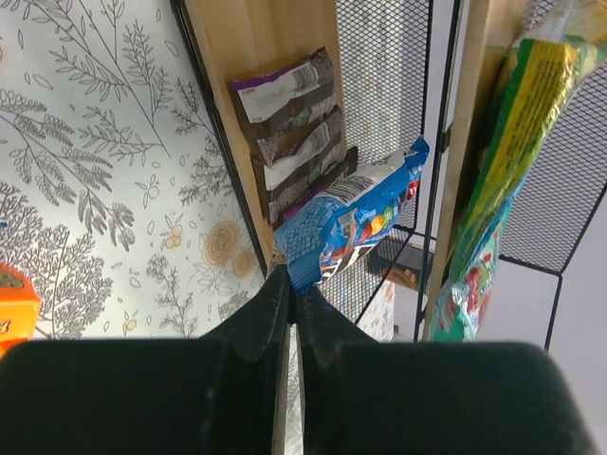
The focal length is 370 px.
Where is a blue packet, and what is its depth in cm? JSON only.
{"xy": [348, 217], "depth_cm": 13.5}
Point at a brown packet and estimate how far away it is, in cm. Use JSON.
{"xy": [277, 103], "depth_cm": 25.5}
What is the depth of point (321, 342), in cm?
7.6
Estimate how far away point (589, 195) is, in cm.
29.6
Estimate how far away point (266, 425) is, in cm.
6.1
